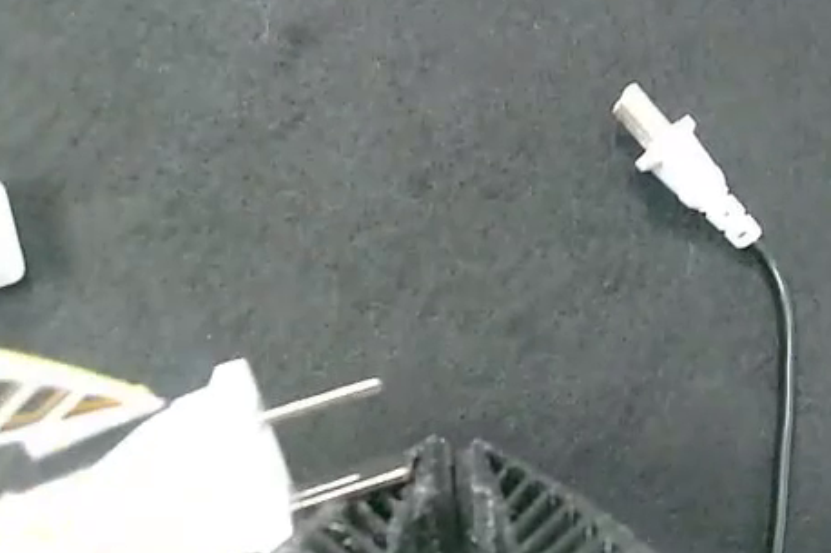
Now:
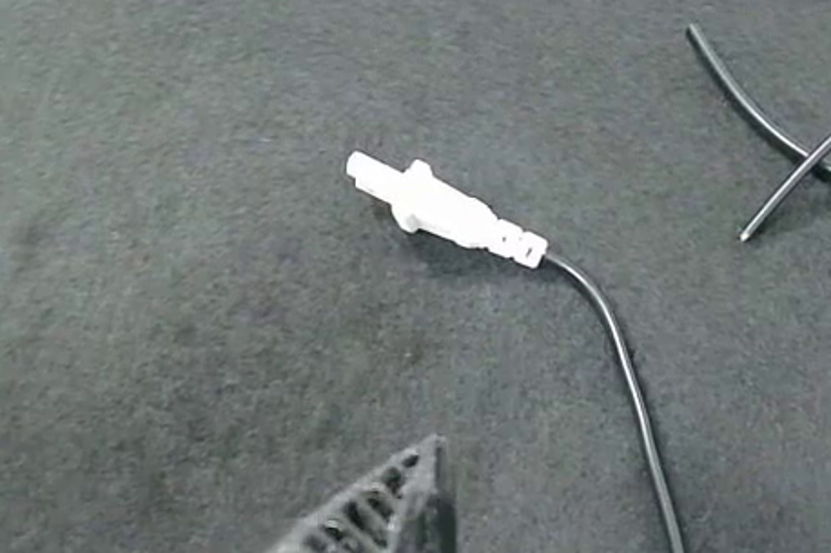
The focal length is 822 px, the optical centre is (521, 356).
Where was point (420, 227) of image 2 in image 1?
[653, 171]
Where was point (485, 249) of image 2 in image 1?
[702, 214]
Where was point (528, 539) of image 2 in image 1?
[657, 480]
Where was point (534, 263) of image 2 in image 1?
[741, 245]
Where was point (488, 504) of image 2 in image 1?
[634, 439]
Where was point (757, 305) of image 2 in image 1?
out of view
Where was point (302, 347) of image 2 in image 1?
[515, 239]
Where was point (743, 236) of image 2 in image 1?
out of view
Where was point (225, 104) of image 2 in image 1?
out of view
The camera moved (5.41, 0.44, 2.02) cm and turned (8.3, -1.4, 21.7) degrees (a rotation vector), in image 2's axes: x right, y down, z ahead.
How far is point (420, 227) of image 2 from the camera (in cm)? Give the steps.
In image 1: (653, 171)
Lens distortion: small
Corrected for the turn = (653, 171) rotated by (-8.3, 1.4, -21.7) degrees = (615, 252)
Parallax in x = 615 - 420 = 195 px
Pixels from centre = 615 - 521 = 94 px
Depth = (focal length · move right - pixels from centre · move ahead) / parallax = (822 · 5.41 - 94 · 2.02) / 195 = (4447.02 - 189.88) / 195 = 4257.14 / 195 = 21.8 cm
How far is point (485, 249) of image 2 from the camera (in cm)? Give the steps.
In image 1: (702, 214)
Lens distortion: small
Corrected for the turn = (702, 214) rotated by (-8.3, 1.4, -21.7) degrees = (676, 272)
Parallax in x = 676 - 485 = 191 px
Pixels from centre = 676 - 521 = 155 px
Depth = (focal length · move right - pixels from centre · move ahead) / parallax = (822 · 5.41 - 155 · 2.02) / 191 = (4447.02 - 313.1) / 191 = 4133.92 / 191 = 21.6 cm
